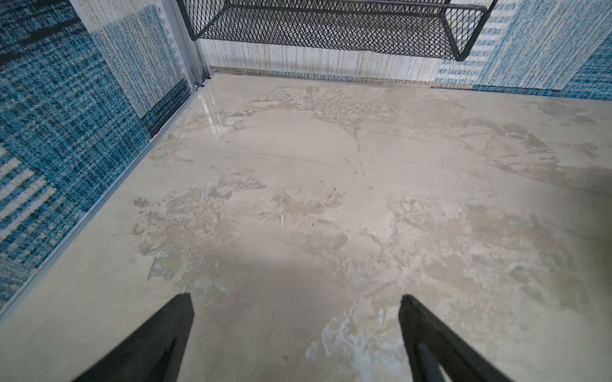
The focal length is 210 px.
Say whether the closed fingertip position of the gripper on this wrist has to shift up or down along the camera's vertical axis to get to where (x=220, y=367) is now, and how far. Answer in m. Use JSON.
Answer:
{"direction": "down", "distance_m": 0.061}

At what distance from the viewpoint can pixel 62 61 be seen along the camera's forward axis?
0.23 metres

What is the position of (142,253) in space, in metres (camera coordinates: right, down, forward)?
(-0.134, 0.057, 0.189)

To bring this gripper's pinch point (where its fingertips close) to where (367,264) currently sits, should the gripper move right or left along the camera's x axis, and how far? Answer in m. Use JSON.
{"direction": "right", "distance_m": 0.061}

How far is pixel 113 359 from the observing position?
6.1 centimetres

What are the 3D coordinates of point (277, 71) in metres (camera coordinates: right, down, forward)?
(-0.032, -0.199, 0.401)

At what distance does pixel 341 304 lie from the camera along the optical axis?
160 mm

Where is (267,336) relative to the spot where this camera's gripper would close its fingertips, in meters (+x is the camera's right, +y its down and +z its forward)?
(-0.018, 0.048, 0.056)

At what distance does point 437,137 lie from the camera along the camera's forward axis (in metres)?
0.27

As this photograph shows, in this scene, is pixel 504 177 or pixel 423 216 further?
pixel 504 177

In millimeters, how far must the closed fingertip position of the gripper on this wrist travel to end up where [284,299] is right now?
77

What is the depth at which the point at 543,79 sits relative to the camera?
13.72 inches

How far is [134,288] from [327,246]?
0.526 feet

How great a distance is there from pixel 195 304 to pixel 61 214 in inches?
8.56

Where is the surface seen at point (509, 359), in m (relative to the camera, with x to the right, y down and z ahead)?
(0.139, 0.106, 0.139)

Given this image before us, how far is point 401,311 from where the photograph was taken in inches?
3.72

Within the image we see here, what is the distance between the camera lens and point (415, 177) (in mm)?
234

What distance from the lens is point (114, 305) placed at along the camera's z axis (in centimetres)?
16.4

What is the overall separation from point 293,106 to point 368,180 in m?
0.17

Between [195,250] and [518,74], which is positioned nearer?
[195,250]

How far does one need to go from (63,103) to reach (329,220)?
0.31 m

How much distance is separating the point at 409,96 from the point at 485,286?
26.6 cm

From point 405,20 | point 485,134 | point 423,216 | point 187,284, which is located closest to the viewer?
point 187,284

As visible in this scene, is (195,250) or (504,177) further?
(504,177)

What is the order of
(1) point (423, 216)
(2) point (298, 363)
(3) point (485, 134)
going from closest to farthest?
(2) point (298, 363)
(1) point (423, 216)
(3) point (485, 134)

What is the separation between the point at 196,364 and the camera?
141 millimetres

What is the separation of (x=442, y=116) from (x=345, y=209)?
0.21m
